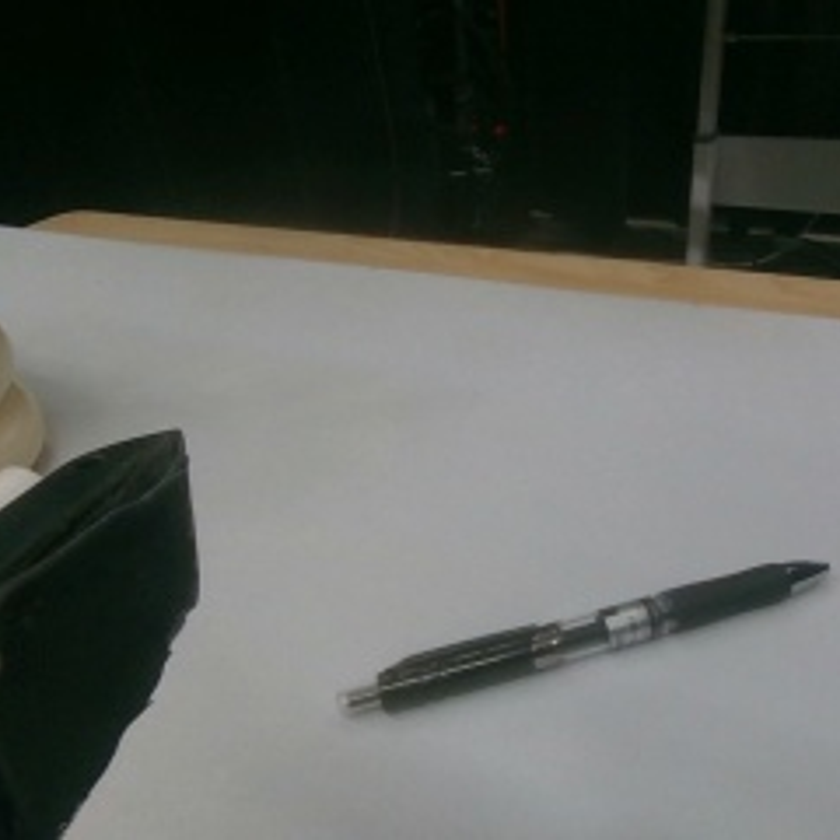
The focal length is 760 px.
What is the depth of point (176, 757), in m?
0.200
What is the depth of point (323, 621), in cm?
23.7
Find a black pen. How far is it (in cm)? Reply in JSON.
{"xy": [586, 635], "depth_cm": 21.5}
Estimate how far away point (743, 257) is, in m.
1.928
